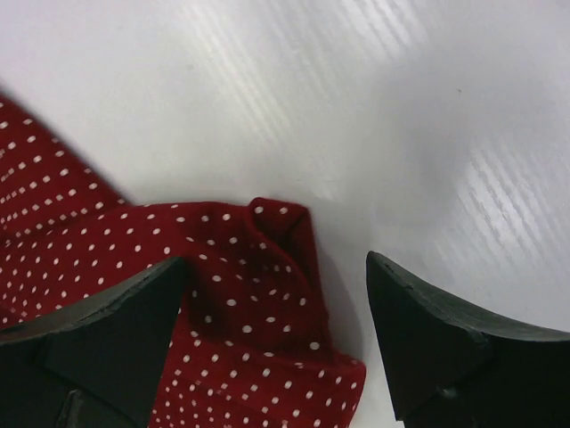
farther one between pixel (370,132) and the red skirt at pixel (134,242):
the red skirt at pixel (134,242)
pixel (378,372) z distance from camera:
7.5in
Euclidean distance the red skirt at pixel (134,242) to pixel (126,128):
2.6in
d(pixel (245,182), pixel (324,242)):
2.0in
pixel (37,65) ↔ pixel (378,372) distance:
10.1in
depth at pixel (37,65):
7.8in
